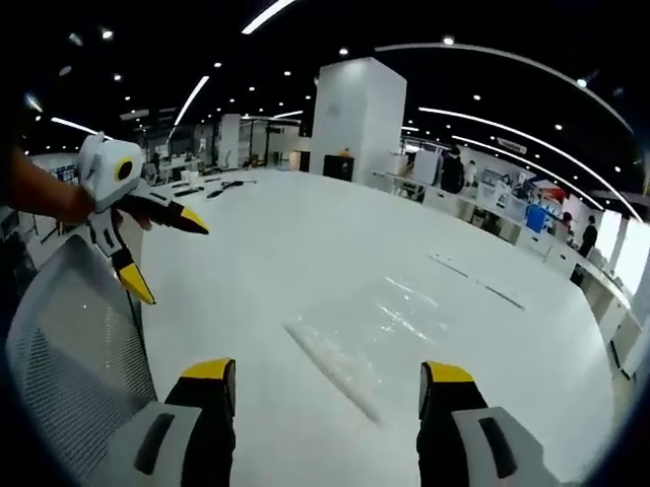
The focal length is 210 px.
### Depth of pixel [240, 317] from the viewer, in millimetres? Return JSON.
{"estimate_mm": 273}

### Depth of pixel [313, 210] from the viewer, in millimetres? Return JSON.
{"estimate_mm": 736}

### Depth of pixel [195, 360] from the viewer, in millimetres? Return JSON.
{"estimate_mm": 197}

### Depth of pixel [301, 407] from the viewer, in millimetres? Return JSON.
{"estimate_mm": 176}

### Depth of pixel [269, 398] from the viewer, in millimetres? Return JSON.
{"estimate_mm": 179}

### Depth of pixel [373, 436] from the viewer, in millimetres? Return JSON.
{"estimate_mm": 150}

